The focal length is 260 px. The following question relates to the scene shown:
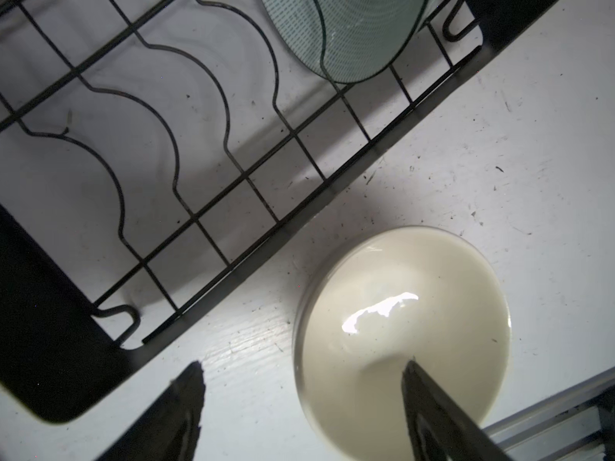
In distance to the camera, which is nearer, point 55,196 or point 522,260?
point 55,196

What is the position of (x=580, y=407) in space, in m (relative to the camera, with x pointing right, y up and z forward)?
(0.238, -0.144, 0.235)

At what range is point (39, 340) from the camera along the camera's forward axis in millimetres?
104

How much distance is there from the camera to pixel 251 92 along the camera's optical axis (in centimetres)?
15.3

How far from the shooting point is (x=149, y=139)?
0.147 m

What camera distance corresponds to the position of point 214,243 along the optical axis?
161 mm

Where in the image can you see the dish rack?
(238, 262)

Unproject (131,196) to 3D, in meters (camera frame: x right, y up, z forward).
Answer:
(-0.104, 0.019, 0.149)

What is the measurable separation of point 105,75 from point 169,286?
11.8 cm

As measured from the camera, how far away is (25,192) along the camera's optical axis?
141 mm

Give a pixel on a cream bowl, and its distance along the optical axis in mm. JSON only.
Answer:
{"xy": [405, 339], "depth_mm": 178}

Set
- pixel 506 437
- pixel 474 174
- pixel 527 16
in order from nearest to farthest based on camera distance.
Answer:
pixel 527 16
pixel 474 174
pixel 506 437

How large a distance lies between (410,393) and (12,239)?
0.604 feet

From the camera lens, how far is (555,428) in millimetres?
232

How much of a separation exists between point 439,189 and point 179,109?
0.181m

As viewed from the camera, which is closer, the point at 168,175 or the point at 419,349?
the point at 168,175

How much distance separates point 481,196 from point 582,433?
0.224m

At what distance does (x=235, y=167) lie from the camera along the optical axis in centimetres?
15.6

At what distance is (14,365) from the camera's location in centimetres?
9.1
